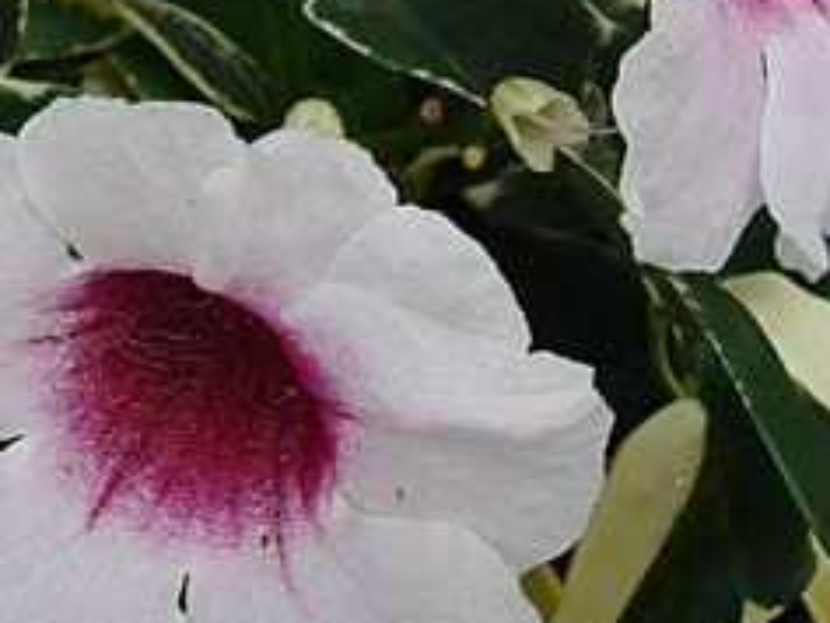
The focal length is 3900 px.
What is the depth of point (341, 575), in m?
0.242
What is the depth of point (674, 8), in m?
0.234
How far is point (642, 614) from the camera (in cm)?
27.7
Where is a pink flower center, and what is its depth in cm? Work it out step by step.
Location: (187, 411)
Opposite edges: (57, 299), (313, 512)
Apparent size = sqrt((313 - 57)^2 + (512 - 299)^2) = 333 px
True size ≈ 2.1 cm
Depth = focal length * true size / apparent size = 3900 * 2.1 / 333 = 24.6 cm
